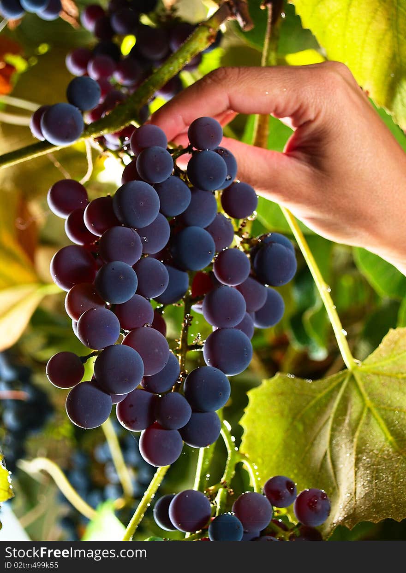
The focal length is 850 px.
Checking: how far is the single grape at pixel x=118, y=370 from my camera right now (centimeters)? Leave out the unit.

32.4

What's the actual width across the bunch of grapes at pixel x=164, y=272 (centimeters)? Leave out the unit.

9.7

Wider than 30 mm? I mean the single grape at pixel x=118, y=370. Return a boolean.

False

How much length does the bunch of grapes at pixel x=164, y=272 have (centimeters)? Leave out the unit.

14.3

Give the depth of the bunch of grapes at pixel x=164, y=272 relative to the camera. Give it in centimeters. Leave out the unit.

34.9

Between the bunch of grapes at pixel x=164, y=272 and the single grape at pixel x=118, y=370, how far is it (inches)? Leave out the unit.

1.9

